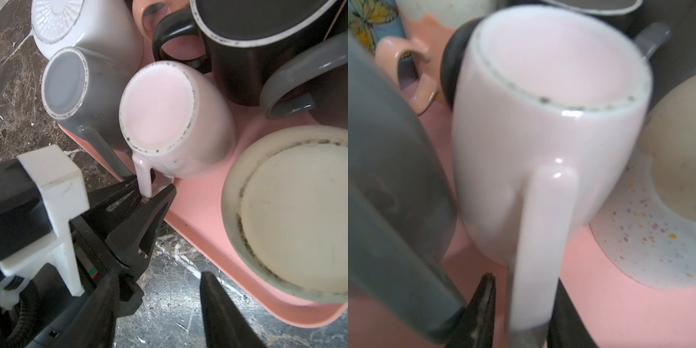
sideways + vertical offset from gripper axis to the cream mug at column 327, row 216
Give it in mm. right 75 millimeters; up 32 millimeters
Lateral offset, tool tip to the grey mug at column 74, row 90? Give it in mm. left 59 millimeters
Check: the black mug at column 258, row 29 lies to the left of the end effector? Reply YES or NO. NO
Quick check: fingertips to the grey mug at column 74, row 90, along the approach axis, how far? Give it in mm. about 88 millimeters
